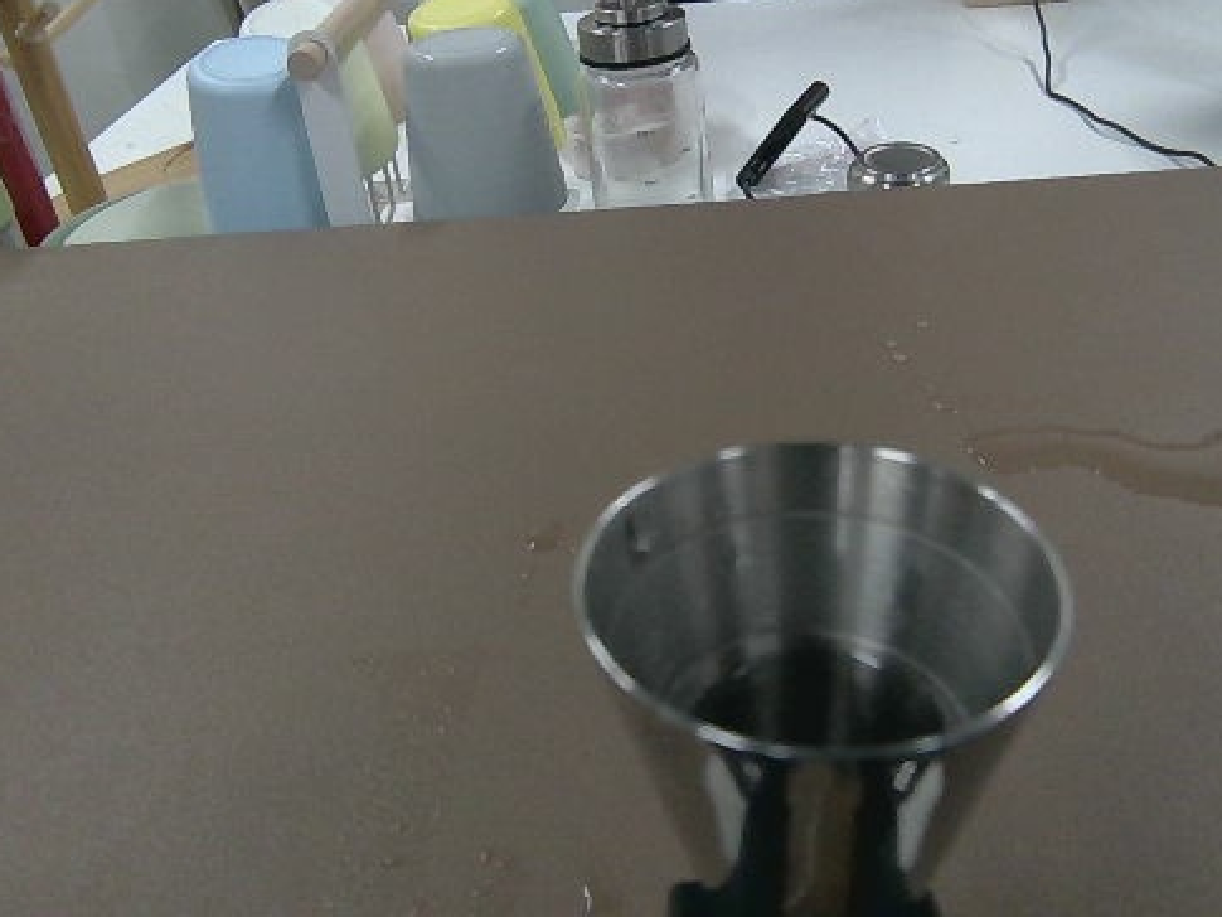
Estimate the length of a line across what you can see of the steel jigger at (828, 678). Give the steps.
Actual size ≈ 6.3 cm
Edge pixels: (608, 678), (1051, 678)
Apparent size = 1051 - 608 = 443 px
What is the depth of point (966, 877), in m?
0.227
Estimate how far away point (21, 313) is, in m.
0.458
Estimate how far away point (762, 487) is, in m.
0.203
